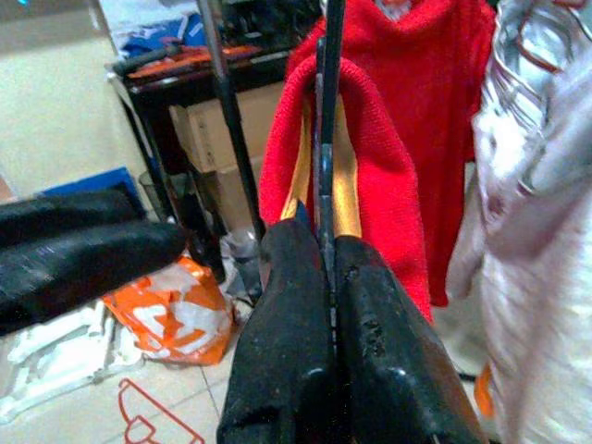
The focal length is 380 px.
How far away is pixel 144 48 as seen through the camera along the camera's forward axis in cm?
117.0

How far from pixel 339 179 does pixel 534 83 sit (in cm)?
45.0

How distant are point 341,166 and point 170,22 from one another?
1.37 meters

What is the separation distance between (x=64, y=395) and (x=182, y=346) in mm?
390

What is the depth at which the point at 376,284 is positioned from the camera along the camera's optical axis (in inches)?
2.77

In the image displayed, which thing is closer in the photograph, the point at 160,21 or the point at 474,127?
the point at 474,127

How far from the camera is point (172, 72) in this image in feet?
3.20

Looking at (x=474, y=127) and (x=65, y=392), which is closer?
(x=474, y=127)

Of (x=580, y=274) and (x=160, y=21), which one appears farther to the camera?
(x=160, y=21)

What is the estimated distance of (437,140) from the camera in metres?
0.55

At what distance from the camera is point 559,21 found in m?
0.43

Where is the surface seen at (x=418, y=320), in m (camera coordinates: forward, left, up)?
(0.066, -0.022, -0.018)

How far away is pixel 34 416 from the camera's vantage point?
98.7 centimetres

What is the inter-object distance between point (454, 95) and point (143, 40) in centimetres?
106.2

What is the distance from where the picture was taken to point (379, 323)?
0.06 m

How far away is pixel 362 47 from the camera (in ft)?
1.33

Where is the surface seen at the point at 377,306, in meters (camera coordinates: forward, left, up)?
(0.066, -0.015, -0.016)
